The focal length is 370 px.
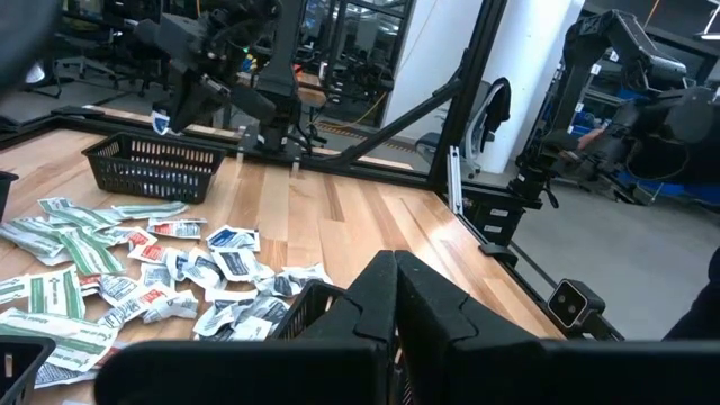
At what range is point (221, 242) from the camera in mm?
418

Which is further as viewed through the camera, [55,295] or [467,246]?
[467,246]

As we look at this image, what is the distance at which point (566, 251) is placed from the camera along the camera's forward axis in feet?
9.192

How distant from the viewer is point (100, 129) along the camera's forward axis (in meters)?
0.646

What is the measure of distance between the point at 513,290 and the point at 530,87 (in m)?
3.594

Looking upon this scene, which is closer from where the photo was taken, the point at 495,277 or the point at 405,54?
the point at 495,277

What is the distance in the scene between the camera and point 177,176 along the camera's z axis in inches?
18.50

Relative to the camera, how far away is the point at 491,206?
836 mm

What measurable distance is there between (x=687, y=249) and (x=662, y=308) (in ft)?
5.959

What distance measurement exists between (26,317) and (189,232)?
173 millimetres

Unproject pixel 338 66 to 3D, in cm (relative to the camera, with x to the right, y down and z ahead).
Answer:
(-15.7, -89.2, 233.7)

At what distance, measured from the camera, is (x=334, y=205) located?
0.606m

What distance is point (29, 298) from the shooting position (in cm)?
27.3

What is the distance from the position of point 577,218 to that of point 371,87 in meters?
2.831

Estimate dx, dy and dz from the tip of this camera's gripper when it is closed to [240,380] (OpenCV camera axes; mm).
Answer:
(-22, -2, -74)

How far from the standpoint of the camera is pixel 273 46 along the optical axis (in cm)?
63.5

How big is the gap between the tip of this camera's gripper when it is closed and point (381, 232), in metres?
0.444

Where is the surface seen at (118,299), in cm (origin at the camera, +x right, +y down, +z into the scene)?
(-20.2, 7.8, 29.9)

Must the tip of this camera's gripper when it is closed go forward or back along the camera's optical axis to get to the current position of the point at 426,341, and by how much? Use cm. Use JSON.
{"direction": "back", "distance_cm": 3.9}

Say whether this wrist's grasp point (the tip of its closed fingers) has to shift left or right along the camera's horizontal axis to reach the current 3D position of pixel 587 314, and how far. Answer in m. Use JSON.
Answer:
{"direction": "right", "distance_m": 0.240}

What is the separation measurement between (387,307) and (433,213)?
0.629 metres

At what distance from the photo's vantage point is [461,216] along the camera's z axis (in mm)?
700

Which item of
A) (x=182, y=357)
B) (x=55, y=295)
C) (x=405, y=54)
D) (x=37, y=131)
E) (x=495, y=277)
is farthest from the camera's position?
(x=405, y=54)

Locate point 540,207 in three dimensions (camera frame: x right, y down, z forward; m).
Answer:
(0.424, 0.004, 0.863)

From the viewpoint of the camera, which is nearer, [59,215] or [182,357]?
[182,357]

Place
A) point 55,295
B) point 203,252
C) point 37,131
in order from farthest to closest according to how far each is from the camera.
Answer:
point 37,131 > point 203,252 > point 55,295

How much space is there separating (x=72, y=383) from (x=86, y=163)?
1.345 ft
